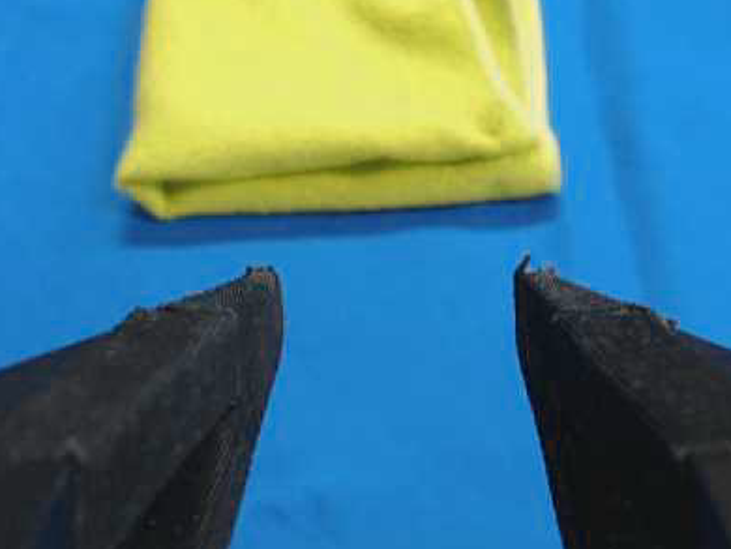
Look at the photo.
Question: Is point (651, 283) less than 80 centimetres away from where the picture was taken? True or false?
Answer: True

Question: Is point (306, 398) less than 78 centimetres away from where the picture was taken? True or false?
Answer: True

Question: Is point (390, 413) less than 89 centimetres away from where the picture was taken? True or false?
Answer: True

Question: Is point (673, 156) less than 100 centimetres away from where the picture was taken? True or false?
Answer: True

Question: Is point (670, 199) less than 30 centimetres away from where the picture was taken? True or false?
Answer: False

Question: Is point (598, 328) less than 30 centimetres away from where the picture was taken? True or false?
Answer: True

